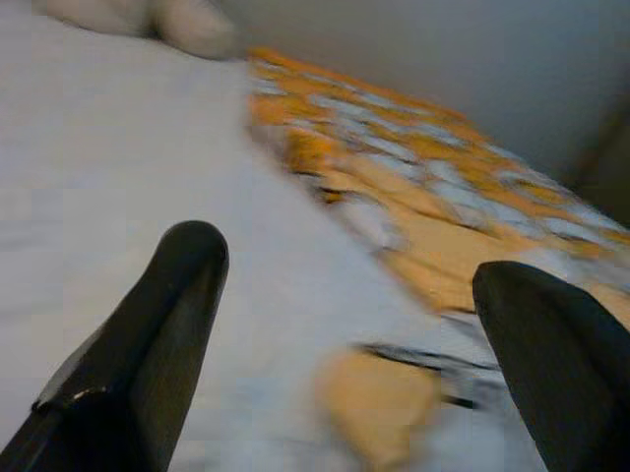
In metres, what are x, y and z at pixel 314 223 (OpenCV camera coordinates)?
(-0.004, -0.017, 0.523)

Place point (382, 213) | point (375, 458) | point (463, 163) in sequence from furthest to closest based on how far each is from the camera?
point (463, 163)
point (382, 213)
point (375, 458)

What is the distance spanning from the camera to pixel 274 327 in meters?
0.354

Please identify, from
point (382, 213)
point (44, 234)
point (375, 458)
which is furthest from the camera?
point (382, 213)

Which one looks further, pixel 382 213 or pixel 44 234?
pixel 382 213

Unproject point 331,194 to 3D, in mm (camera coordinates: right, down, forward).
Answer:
(19, -60, 561)

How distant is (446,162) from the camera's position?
90.2 cm

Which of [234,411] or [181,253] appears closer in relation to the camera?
[181,253]

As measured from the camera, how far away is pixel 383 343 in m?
0.348

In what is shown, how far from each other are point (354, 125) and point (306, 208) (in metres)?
0.447

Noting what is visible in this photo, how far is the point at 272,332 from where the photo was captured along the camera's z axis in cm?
35.0

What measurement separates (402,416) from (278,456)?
0.095 m

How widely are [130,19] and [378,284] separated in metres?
1.041

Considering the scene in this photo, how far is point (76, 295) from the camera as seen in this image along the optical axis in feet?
1.051

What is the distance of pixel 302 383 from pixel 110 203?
11.11 inches

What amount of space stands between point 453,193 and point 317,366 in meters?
0.515

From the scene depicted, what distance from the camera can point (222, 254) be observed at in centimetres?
9.9

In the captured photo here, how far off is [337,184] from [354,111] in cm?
53.2

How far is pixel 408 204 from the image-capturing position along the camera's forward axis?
584mm

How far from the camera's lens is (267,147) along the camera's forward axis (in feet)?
2.259

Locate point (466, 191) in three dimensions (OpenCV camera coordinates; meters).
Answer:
(0.287, -0.089, 0.776)

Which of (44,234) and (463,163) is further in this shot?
(463,163)

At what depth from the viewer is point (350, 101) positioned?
1.118 m
